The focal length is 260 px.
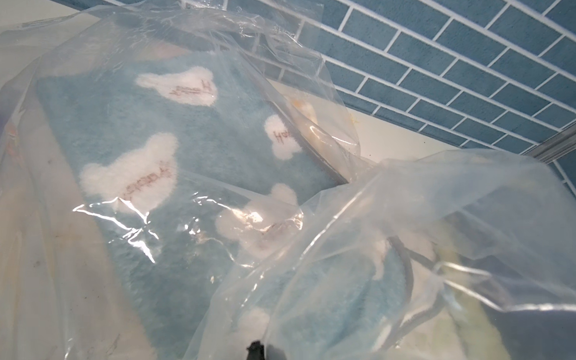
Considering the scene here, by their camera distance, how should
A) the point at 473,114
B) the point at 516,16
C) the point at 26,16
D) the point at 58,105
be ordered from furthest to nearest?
the point at 473,114 > the point at 516,16 > the point at 26,16 > the point at 58,105

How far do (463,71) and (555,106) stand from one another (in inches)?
9.03

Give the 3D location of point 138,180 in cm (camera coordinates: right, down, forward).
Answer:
(-10.5, 0.1, 17.1)

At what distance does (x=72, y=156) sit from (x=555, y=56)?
2.277ft

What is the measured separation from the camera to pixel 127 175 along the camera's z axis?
0.563 ft

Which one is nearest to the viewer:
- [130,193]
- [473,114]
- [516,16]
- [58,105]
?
[130,193]

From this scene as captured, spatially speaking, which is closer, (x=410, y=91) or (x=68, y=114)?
(x=68, y=114)

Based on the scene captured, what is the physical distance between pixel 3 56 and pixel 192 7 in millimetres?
240

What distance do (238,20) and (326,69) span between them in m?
0.166

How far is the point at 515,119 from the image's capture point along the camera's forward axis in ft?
1.922

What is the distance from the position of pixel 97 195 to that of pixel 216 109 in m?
0.112

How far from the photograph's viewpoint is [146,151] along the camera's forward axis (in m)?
0.183

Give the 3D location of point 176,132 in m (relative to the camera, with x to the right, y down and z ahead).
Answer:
(-0.089, -0.035, 0.199)

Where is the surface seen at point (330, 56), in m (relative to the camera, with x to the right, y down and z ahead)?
(0.069, -0.194, 0.462)

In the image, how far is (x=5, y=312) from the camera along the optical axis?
0.172 m

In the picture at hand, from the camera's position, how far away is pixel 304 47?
17.61 inches

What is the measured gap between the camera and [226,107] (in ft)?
0.757

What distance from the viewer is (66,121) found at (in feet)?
0.599

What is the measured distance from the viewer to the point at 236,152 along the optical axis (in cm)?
21.4

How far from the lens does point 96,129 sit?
0.183m

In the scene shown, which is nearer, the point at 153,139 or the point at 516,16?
the point at 153,139

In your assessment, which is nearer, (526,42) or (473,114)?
(526,42)
